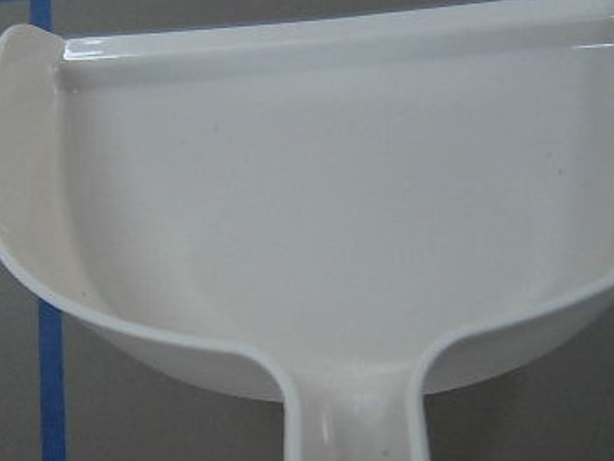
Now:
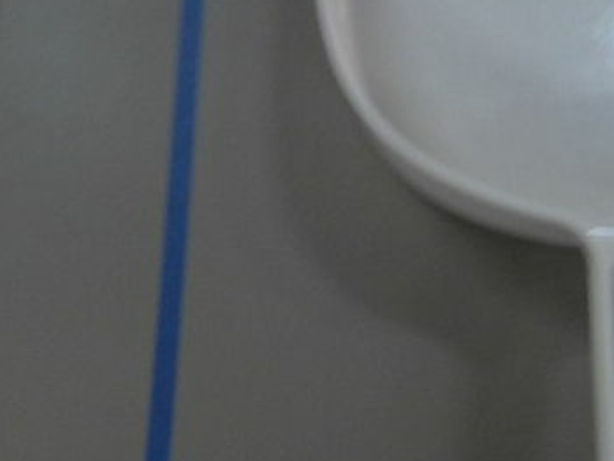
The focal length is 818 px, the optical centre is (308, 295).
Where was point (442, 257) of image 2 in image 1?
hidden
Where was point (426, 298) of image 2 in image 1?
hidden
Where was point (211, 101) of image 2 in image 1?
hidden
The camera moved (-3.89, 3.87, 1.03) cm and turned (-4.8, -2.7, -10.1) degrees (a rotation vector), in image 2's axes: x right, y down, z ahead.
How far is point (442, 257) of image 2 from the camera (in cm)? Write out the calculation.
Match in image 1: hidden, so can't triangulate
Depth by eye ≈ 33.1 cm
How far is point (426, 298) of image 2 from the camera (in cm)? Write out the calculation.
Match in image 1: hidden, so can't triangulate
Depth by eye ≈ 32.9 cm
